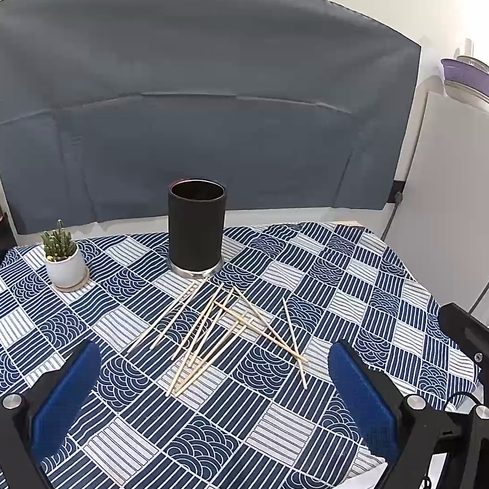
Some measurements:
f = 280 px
1. how wide the black cylindrical holder is?
A: 21.6 centimeters
B: 10.1 centimeters
B: 10.1 centimeters
2. What size is the black cylindrical holder along its longest edge?
A: 19.8 centimeters
B: 83.8 centimeters
C: 40.7 centimeters
A: 19.8 centimeters
3. Which is the more distant of the wooden sticks and the checked tablecloth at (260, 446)?
A: the wooden sticks
B: the checked tablecloth
A: the wooden sticks
4. Where along the depth axis is the small potted cactus, counting from the camera?
A: 29.7 centimeters
B: 117.3 centimeters
C: 74.2 centimeters
D: 47.0 centimeters
D: 47.0 centimeters
